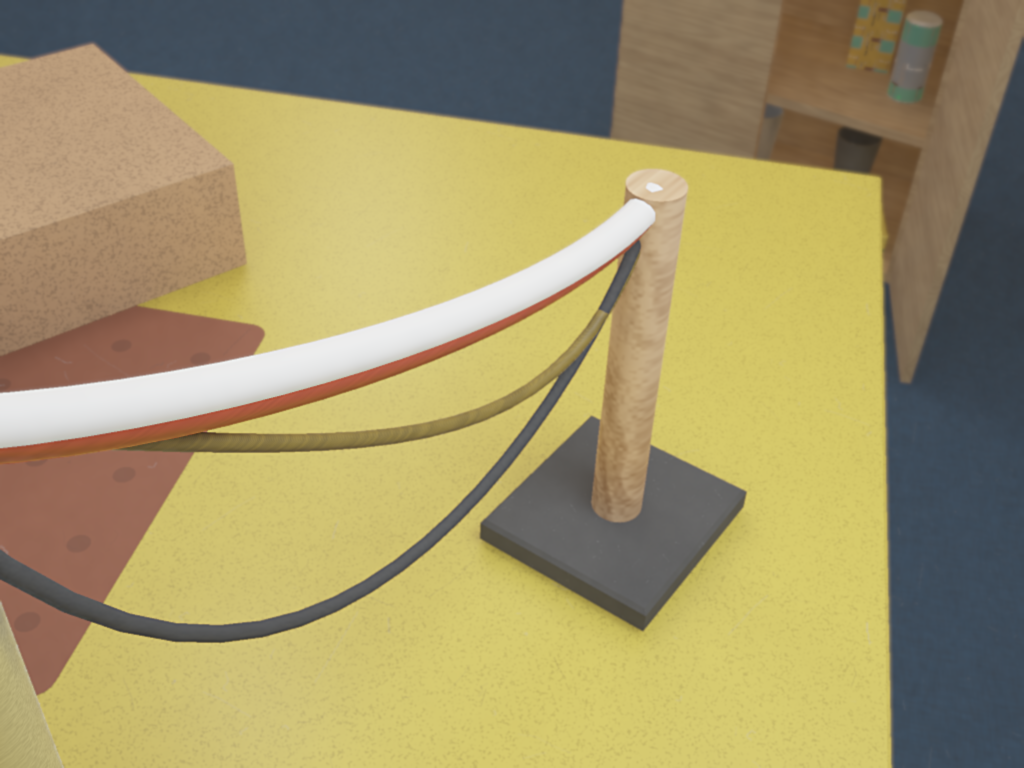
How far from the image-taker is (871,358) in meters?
0.686

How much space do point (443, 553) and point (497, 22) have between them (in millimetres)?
2324

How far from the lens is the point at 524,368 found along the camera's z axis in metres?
0.669

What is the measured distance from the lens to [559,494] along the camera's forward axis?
57.4 centimetres

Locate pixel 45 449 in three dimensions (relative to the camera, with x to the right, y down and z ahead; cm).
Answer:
(-9.5, 1.3, 24.4)

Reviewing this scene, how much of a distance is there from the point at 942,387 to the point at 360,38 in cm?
149.7

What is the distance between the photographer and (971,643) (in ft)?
4.628

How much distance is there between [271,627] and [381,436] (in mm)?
65

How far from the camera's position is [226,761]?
0.476m

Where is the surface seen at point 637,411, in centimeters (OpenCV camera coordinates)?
(5.4, 1.2, 51.7)

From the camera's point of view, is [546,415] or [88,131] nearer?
[546,415]

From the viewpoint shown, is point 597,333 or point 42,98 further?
point 42,98

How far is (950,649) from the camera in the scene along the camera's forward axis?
1.403 meters

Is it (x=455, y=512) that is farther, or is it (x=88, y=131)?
(x=88, y=131)

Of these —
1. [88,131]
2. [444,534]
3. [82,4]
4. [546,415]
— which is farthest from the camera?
[82,4]

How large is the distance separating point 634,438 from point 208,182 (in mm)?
312

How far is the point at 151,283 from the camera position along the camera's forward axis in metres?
0.699

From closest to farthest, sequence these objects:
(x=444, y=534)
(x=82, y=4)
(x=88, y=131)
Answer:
(x=444, y=534)
(x=88, y=131)
(x=82, y=4)

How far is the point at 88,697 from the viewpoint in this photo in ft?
1.630

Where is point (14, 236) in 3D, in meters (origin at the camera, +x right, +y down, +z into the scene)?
(-0.261, -0.078, 0.629)

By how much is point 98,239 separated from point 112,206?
2.1 centimetres

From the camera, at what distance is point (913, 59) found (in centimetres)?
183.7

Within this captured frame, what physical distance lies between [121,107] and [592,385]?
341 mm
